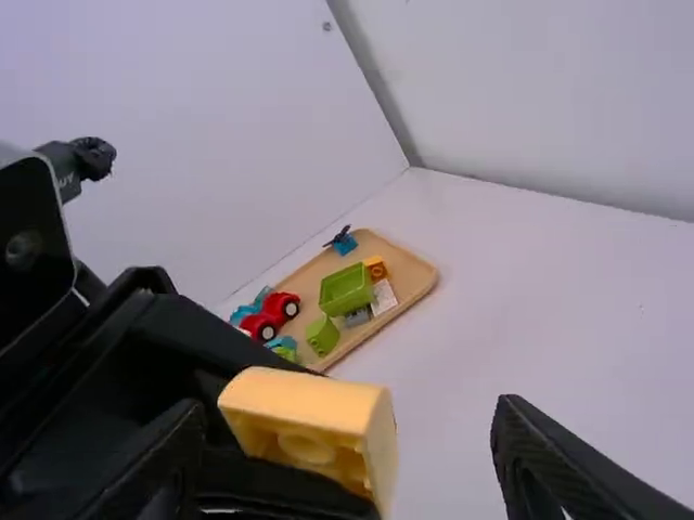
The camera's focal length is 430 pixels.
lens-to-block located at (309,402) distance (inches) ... 3.4
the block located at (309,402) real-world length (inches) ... 1.6
